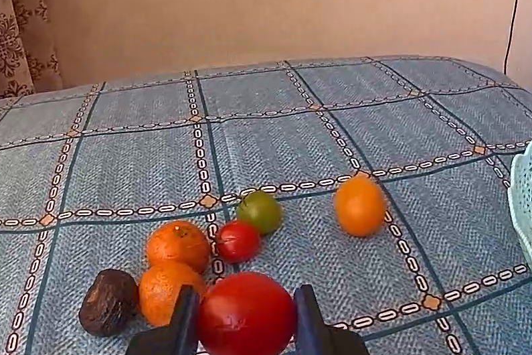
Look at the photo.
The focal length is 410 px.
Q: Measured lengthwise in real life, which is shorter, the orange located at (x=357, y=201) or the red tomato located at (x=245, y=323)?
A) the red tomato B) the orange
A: A)
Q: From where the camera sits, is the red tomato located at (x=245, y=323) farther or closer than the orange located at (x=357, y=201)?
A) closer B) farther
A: A)
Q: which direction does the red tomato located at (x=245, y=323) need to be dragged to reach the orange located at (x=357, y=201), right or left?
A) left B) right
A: B)
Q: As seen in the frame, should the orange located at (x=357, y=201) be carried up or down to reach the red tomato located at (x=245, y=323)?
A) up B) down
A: B)
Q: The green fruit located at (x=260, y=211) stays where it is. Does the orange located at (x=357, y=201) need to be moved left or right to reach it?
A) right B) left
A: B)
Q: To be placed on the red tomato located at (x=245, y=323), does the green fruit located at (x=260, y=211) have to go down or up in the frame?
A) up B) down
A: B)
